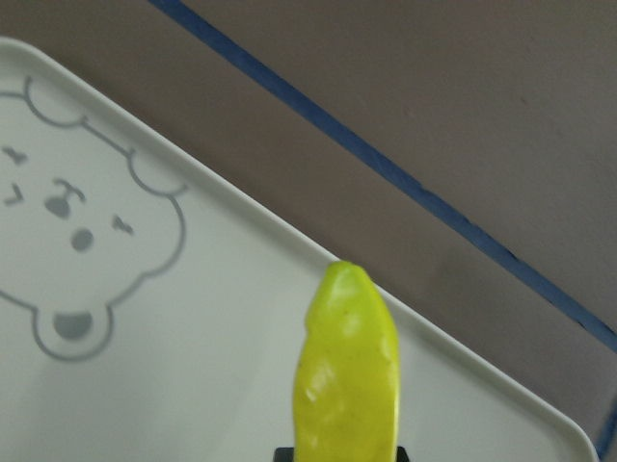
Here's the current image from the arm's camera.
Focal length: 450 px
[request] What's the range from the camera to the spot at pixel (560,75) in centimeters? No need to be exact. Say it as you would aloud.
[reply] Twenty-six centimetres.
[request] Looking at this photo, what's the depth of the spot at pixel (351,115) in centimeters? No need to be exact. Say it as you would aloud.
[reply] Twenty-four centimetres.
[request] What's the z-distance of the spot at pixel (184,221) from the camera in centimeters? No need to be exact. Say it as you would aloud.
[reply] Twenty-two centimetres.
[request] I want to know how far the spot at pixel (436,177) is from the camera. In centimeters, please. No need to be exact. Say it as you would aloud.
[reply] Twenty-five centimetres.
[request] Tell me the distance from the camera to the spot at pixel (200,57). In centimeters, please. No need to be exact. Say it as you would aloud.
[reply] Twenty-three centimetres.
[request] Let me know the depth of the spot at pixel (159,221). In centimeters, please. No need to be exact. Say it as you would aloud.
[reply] Twenty-two centimetres.
